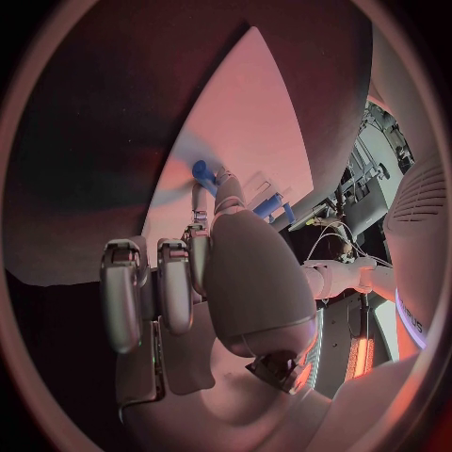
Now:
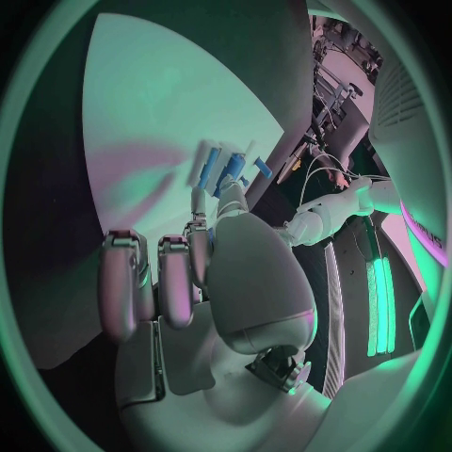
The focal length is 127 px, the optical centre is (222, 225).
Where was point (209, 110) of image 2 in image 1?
[274, 152]
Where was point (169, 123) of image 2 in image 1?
[248, 146]
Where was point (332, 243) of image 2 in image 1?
[324, 310]
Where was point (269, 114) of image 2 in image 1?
[309, 171]
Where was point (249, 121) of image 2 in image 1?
[294, 171]
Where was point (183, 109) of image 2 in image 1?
[261, 142]
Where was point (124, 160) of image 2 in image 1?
[207, 153]
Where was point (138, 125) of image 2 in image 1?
[230, 135]
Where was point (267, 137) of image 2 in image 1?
[300, 188]
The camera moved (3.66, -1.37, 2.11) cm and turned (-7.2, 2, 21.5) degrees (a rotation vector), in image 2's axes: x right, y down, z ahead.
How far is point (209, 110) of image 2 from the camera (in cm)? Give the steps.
Match in image 1: (274, 152)
Lens distortion: too large to triangulate
Depth by eye ≈ 10.2 cm
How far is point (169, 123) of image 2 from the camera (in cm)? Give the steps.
Match in image 1: (248, 146)
Lens distortion: too large to triangulate
Depth by eye ≈ 8.3 cm
